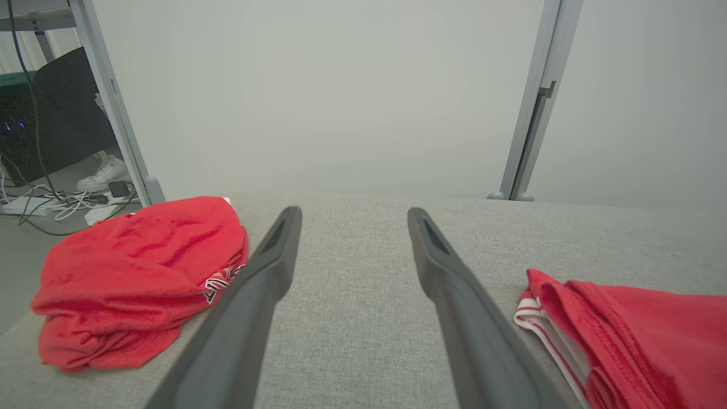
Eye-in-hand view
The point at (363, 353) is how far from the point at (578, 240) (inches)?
10.9 inches
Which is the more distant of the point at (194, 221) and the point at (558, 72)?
the point at (558, 72)
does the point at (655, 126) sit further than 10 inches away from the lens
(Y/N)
Y
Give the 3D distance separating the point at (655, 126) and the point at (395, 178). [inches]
22.9 inches
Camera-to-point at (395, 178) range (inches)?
28.0 inches
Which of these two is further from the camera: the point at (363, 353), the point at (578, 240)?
the point at (578, 240)
